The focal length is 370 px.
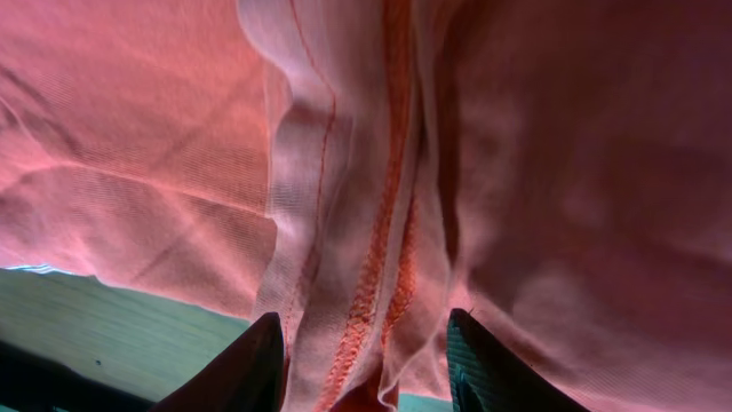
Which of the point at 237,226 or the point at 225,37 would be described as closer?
the point at 225,37

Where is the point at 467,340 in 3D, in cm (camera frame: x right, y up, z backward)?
(2.2, -2.9, -7.8)

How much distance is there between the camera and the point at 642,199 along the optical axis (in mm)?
86

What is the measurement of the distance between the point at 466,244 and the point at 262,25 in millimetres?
73

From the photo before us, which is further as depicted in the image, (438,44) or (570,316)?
(570,316)

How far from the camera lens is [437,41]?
7.9 cm

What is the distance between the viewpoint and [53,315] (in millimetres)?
214

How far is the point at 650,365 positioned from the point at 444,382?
0.198 feet

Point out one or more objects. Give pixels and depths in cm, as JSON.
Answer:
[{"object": "shirt", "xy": [549, 171], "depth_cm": 8.7}]

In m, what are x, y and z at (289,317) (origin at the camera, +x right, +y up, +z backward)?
(-0.022, -0.034, -0.110)

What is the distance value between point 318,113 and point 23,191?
0.383 ft

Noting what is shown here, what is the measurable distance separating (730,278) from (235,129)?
0.131 meters

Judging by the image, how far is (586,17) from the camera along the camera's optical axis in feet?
0.235

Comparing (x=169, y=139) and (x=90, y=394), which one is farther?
(x=90, y=394)

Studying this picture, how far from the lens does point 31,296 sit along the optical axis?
0.208 m

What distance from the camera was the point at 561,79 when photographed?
78mm

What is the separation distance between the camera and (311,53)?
0.264 ft

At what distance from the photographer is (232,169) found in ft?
0.353
